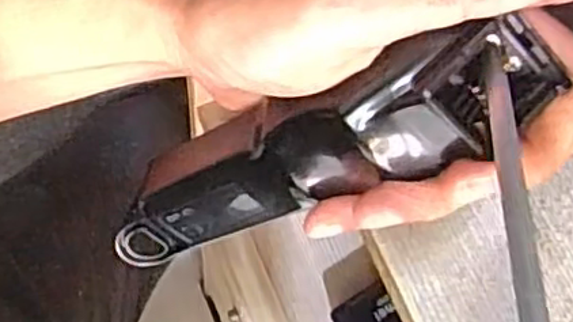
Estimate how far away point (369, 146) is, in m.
0.258
